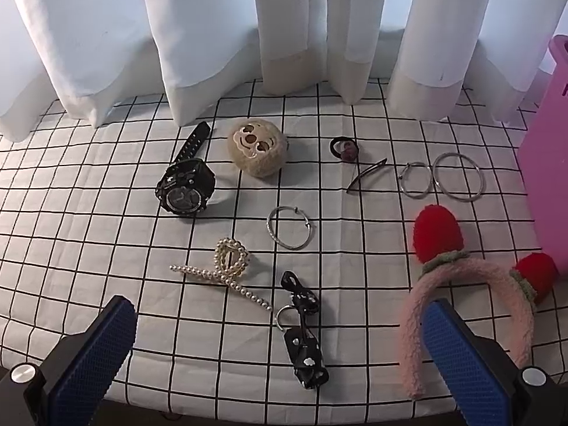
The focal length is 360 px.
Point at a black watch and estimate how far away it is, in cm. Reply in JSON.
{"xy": [187, 184], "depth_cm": 36.8}
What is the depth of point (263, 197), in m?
0.41
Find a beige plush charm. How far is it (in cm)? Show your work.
Pixel: (255, 142)
Edges: (228, 148), (286, 148)
Size in pixels = 286 - 228 = 58 px
Actual size ≈ 6.8 cm
Distance = focal length × actual size / size in pixels = 360 × 6.8 / 58 = 42.2 cm
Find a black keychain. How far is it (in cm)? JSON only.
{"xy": [303, 349], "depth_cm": 30.4}
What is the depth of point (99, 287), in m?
0.36
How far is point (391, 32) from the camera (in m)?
0.45
